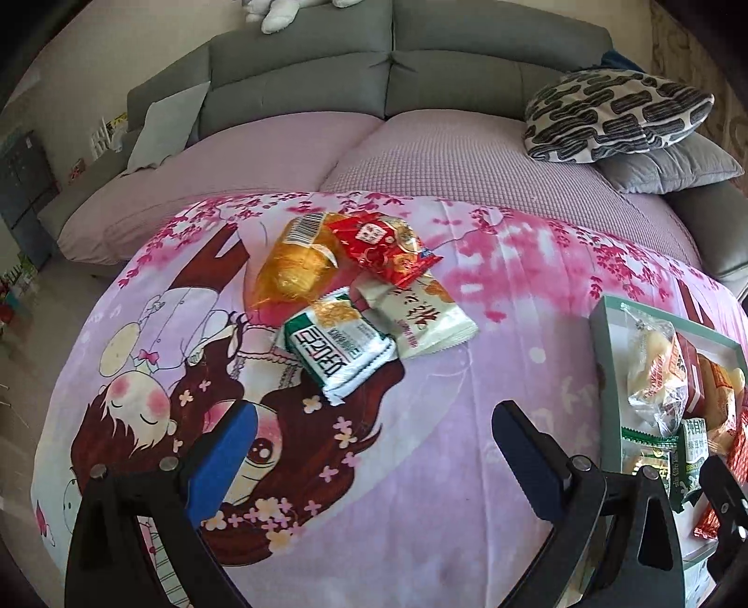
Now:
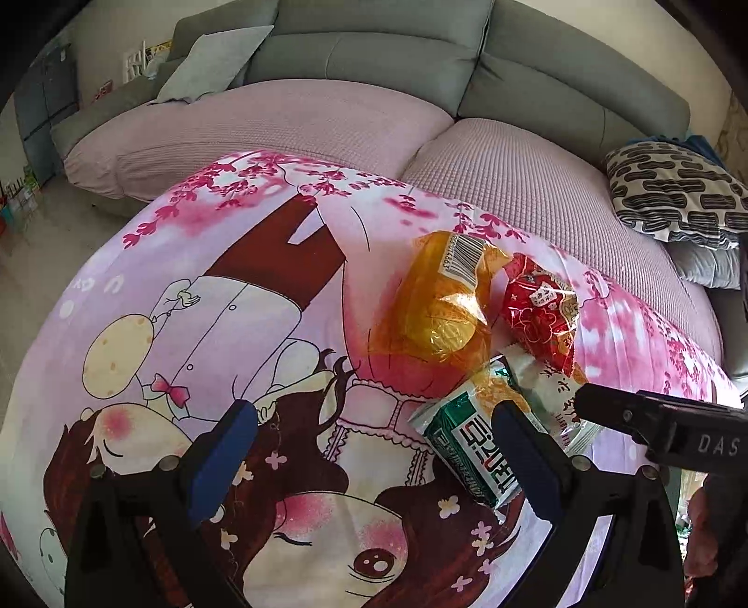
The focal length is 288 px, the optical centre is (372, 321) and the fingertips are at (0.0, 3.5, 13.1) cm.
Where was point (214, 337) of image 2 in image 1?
[172, 321]
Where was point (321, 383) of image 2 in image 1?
[228, 332]
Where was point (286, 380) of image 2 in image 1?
[209, 334]
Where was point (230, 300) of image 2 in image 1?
[181, 298]
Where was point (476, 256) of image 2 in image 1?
[315, 225]
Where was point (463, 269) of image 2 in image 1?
[301, 236]
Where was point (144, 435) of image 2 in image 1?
[134, 388]
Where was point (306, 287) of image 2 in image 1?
[223, 280]
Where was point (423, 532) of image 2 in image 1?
[293, 425]
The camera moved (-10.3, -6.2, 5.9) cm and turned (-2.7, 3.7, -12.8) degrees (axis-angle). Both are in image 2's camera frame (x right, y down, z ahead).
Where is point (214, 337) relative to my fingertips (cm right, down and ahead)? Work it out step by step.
In image 1: (172, 321)
Lens distortion: too large to triangulate
Estimated depth ≈ 14.8 cm
Right of the camera ≈ -9.2 cm
Down from the camera ≈ 0.9 cm
From the fingertips = (right, down, depth) − fingertips = (-9.2, 0.9, 14.8) − (0.0, 3.5, 13.1) = (-9.2, -2.6, 1.7) cm
If I closed now, would that point be between the fingertips? no
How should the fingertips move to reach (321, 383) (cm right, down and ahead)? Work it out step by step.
In image 1: (228, 332)
Lens distortion: too large to triangulate
Estimated depth ≈ 14.9 cm
Right of the camera = (x − centre x) × depth ÷ focal length = (321 − 372) × 14.9 ÷ 288 = -2.6 cm
Down from the camera = (y − centre y) × depth ÷ focal length = (383 − 321) × 14.9 ÷ 288 = 3.2 cm
From the fingertips = (right, down, depth) − fingertips = (-2.6, 3.2, 14.9) − (0.0, 3.5, 13.1) = (-2.6, -0.3, 1.8) cm
If I closed now, would that point be between the fingertips? no
